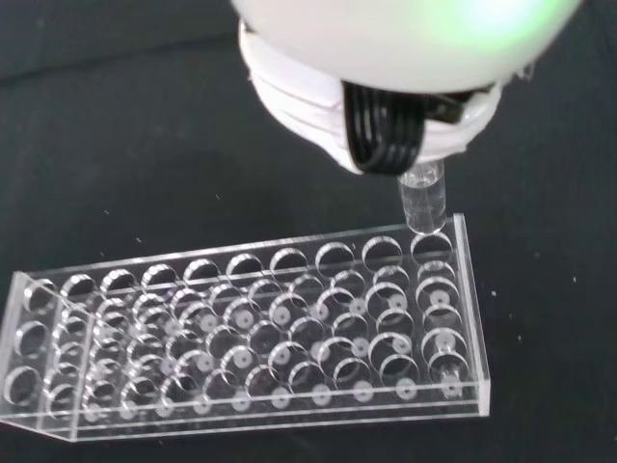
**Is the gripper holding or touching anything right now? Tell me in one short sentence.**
It seems to be holding a clear, see-through tube.

**Estimate the distance between the camera and the rack @ (250, 332).**
0.364 metres

**Estimate depth: the spot at (453, 192).**
0.379 metres

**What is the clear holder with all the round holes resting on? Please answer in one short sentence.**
It is resting on a dark, nearly black surface.

**From where the camera stands, is the spot at (536, 306) or the spot at (236, 262) closer?**
The spot at (536, 306)

**I need to know which of the spot at (79, 49) and the spot at (182, 442) is farther from the camera.**
The spot at (79, 49)

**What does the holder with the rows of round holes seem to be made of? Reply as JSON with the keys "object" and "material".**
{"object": "holder with round holes", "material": "clear plastic, likely acrylic"}

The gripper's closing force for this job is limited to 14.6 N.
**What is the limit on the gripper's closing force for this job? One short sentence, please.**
The closing force is limited to 14.6 N.

